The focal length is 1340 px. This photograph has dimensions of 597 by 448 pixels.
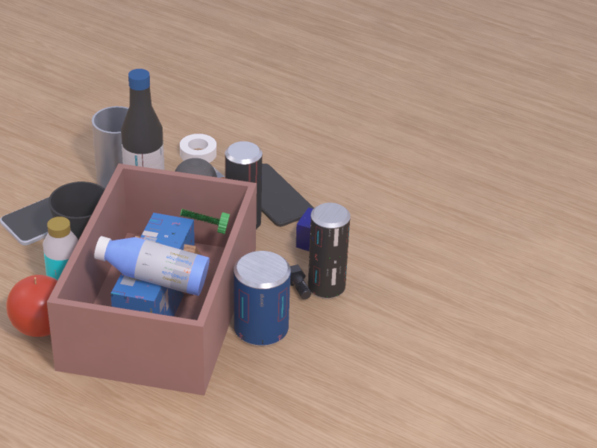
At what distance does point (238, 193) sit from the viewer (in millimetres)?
1880

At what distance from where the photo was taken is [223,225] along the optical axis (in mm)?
1834

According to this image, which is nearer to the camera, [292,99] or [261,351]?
[261,351]

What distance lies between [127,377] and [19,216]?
37.9 cm

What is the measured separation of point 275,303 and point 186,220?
0.625ft

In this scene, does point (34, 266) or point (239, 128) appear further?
point (239, 128)

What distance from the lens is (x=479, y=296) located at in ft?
6.180

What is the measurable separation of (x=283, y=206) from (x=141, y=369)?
0.412 metres

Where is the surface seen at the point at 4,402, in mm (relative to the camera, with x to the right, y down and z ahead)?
(-371, 225, 1701)

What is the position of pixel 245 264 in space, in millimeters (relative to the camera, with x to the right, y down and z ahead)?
(-70, 53, 1754)

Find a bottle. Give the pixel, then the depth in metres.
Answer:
(155, 263), 1.711 metres

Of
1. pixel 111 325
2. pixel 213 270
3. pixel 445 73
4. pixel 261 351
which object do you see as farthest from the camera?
pixel 445 73

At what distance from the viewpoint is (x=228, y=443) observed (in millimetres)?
1658

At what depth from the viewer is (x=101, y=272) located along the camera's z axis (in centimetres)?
185.9

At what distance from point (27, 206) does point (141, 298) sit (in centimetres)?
36.7

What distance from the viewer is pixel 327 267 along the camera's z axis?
6.006ft

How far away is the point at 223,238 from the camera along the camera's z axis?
6.355 ft

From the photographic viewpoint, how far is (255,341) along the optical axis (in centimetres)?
178.4
